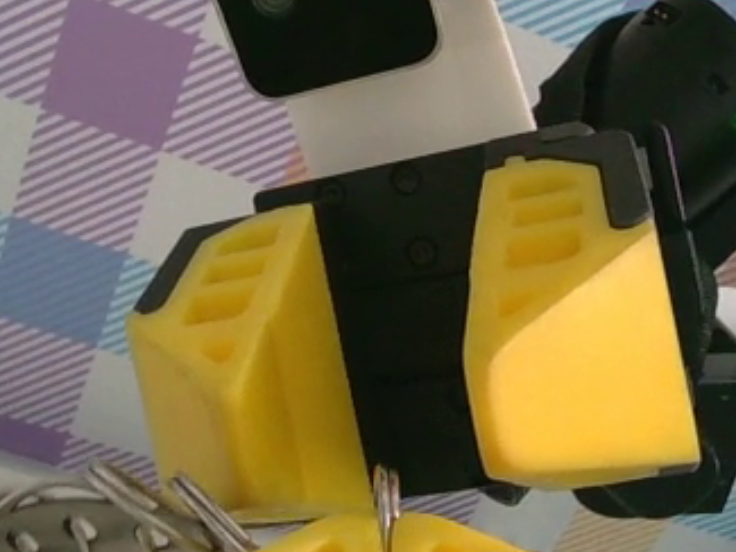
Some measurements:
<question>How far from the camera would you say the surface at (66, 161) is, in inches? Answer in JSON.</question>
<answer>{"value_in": 25.1}</answer>
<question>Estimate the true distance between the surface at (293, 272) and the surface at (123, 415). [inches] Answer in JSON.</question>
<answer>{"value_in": 25.0}</answer>
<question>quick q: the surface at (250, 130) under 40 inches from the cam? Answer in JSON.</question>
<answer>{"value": true}</answer>
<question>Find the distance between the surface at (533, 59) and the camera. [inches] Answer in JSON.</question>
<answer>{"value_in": 24.1}</answer>
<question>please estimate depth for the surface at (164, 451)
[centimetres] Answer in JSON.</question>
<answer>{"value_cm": 12.8}</answer>
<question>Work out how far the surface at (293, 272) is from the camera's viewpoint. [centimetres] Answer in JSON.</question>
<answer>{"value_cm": 14.0}</answer>
